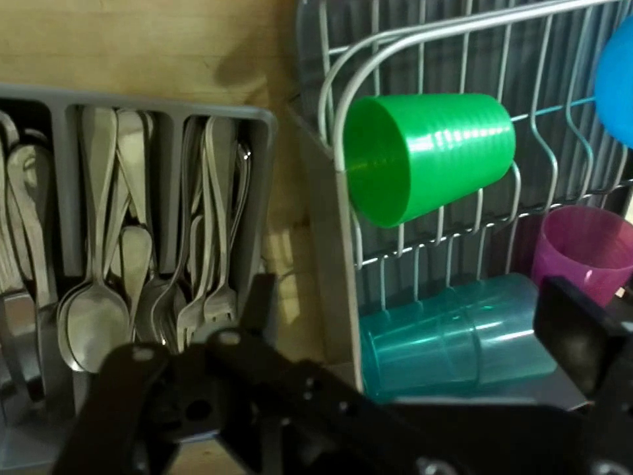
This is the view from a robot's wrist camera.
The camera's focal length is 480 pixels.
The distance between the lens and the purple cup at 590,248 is 415 mm.
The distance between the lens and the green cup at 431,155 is 252 mm.
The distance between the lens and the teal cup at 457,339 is 384 mm.
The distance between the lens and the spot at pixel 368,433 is 78 mm.
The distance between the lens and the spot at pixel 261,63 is 318 mm.
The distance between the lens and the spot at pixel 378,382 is 377 mm.
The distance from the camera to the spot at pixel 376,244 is 373 mm.
